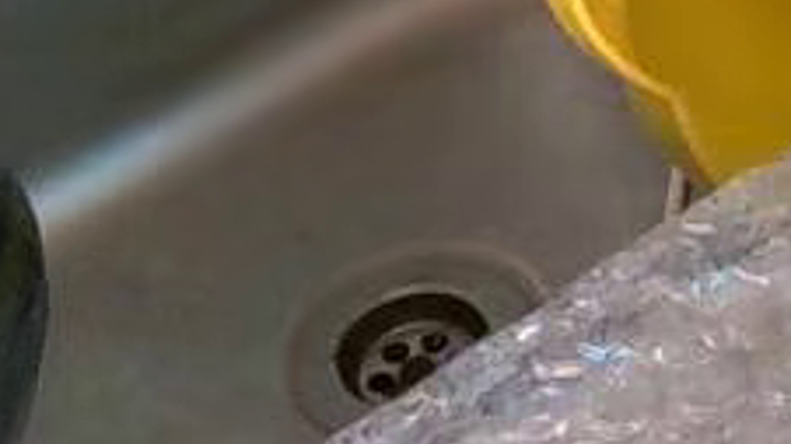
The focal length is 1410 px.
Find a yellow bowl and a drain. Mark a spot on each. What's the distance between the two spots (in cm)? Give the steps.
Yellow bowl: at (743, 47), depth ~ 30.9 cm
Drain: at (400, 316), depth ~ 45.5 cm
Gap in the image plane ~ 10.6 cm
Depth gap = 45.5 - 30.9 = 14.6 cm
Straight-line distance = sqrt(gap in the image plane**2 + depth gap**2) = sqrt(10.6**2 + 14.6**2) = 18.0 cm
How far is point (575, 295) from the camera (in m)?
0.200
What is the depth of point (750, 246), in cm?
20.0
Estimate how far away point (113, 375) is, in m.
0.455
